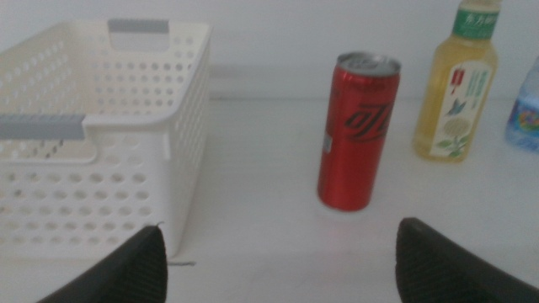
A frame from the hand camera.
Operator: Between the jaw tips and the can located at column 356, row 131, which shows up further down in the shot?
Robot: the jaw tips
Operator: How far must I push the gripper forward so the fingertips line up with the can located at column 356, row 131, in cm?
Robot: 21.6
